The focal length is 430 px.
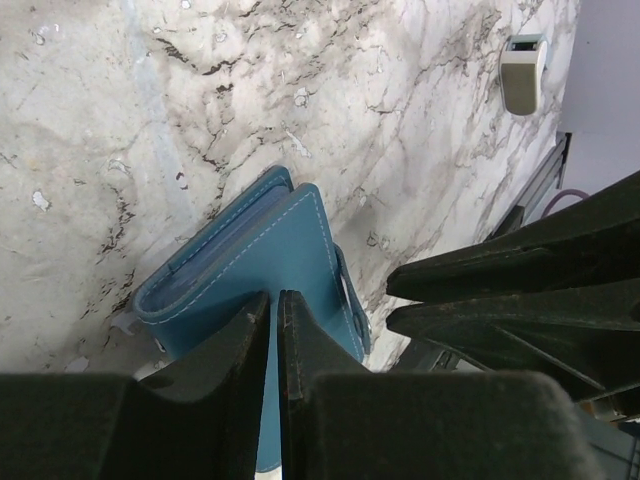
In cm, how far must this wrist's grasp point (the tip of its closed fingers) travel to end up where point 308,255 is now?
2.3

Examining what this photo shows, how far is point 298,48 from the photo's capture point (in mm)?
157

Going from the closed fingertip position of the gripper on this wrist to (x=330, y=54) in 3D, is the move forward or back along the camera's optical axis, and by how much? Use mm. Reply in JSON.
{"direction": "forward", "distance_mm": 23}

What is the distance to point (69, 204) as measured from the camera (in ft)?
0.340

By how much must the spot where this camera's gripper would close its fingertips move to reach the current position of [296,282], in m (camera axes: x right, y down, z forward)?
(0.007, -0.005, 0.012)

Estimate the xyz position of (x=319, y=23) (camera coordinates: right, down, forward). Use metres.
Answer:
(0.000, -0.081, 0.162)

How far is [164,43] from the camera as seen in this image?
0.114 m

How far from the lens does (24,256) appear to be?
0.098 metres

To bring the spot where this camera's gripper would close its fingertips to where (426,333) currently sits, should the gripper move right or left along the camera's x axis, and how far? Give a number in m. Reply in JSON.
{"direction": "right", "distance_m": 0.057}

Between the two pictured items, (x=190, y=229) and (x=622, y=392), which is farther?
(x=622, y=392)

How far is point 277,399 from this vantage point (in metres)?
0.171

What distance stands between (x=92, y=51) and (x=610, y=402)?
210 mm

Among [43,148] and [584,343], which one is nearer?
[43,148]

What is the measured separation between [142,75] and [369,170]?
0.131m

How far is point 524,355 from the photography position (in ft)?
0.568

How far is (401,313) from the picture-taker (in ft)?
0.545

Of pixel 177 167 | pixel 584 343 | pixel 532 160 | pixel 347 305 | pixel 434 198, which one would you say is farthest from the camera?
pixel 532 160

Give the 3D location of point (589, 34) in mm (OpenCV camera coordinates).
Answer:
(343, -262, 571)

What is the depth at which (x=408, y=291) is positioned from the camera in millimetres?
181

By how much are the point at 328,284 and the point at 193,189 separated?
71 millimetres

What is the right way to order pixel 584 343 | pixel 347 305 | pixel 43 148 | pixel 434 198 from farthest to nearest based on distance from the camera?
1. pixel 434 198
2. pixel 347 305
3. pixel 584 343
4. pixel 43 148

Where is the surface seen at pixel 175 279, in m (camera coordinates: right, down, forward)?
(-0.044, 0.012, 0.129)

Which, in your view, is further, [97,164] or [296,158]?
[296,158]

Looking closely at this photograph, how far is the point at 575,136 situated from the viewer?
648 millimetres

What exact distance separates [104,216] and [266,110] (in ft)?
0.221

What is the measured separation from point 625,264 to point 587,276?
1.2cm

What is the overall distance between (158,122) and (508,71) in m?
0.310
